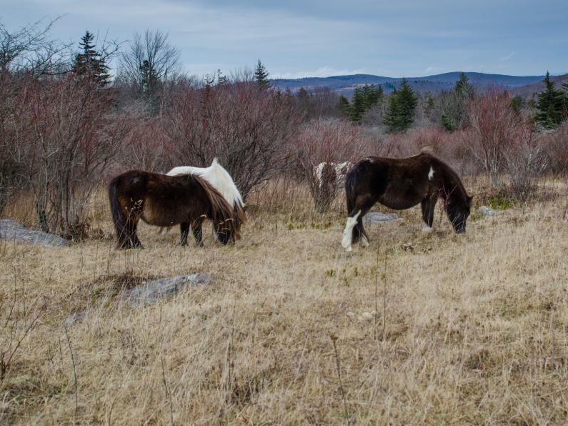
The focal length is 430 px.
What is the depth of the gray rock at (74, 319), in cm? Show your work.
Endpoints: (65, 322), (85, 314)
Actual size ≈ 17.9 cm
Size in pixels = √((85 − 65)² + (322 − 314)²) = 22 px
Distance = focal length × actual size ÷ size in pixels = 430 × 17.9 ÷ 22 = 349.9 cm
